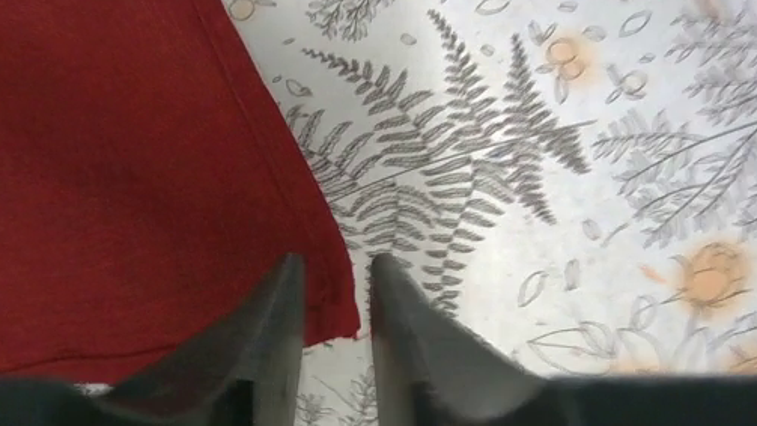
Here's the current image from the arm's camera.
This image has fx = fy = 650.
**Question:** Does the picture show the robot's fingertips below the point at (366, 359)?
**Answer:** No

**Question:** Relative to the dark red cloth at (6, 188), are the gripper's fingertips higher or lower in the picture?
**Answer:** Lower

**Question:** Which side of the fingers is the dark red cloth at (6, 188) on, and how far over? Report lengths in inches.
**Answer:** Left by 4.4 in

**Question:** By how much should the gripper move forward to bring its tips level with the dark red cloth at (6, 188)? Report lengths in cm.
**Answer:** 5.8 cm

